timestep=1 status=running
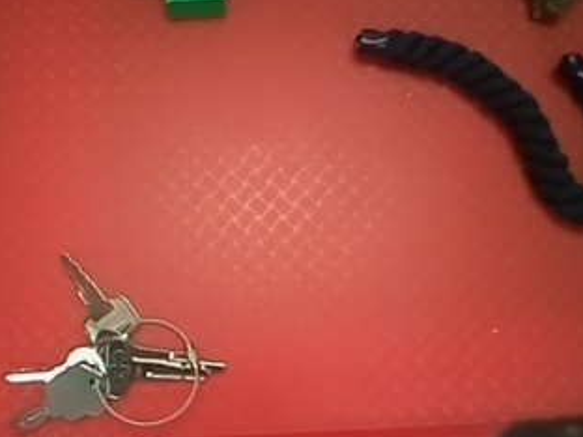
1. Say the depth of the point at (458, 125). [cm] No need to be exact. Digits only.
31
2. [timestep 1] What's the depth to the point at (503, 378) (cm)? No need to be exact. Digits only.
29
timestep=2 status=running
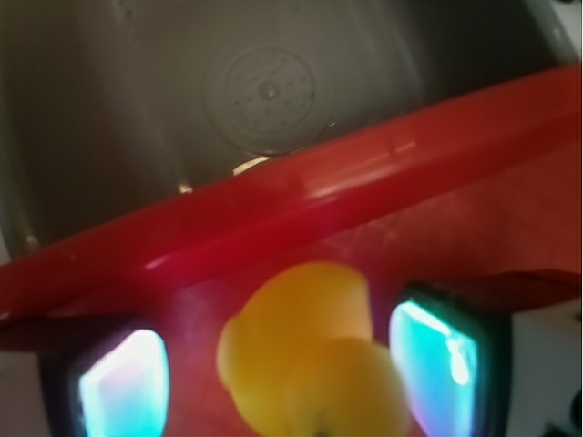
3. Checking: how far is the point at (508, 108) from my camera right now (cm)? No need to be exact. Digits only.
6
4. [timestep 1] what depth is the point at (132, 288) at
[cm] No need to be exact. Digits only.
29
